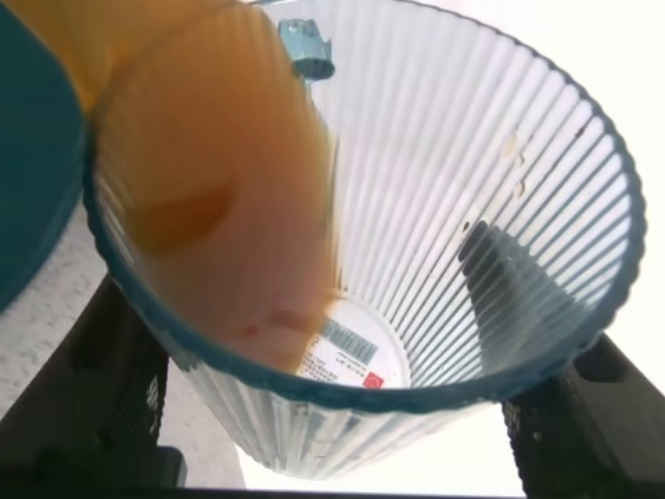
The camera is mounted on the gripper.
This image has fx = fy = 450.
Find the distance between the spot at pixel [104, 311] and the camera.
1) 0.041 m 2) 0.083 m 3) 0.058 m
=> 2) 0.083 m
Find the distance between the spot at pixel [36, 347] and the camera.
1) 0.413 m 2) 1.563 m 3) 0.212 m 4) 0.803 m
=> 3) 0.212 m
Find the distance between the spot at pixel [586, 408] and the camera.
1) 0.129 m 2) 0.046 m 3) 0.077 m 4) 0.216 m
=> 3) 0.077 m
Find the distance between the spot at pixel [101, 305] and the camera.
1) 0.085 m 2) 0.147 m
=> 1) 0.085 m
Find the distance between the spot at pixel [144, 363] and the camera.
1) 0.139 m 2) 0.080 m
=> 2) 0.080 m
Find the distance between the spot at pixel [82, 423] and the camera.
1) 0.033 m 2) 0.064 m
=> 2) 0.064 m
